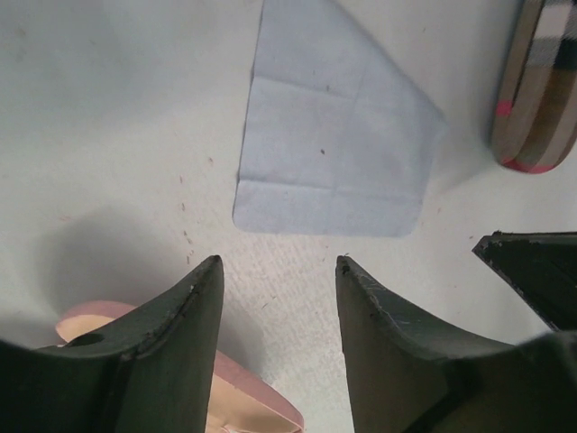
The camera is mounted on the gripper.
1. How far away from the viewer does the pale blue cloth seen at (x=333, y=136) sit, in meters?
0.229
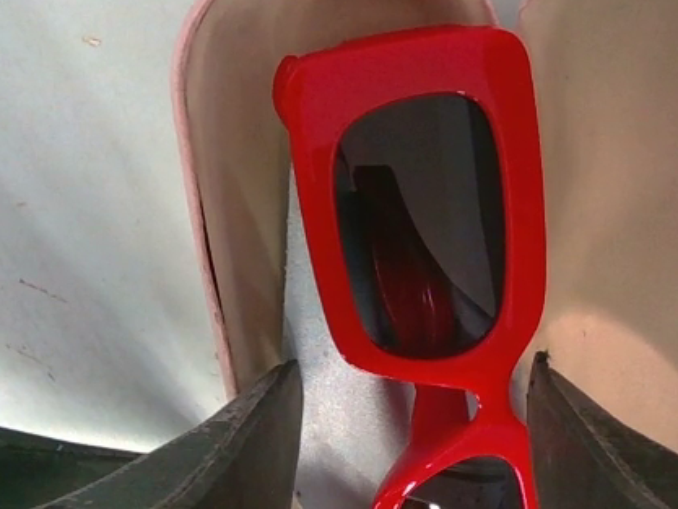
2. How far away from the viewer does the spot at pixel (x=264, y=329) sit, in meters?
0.135
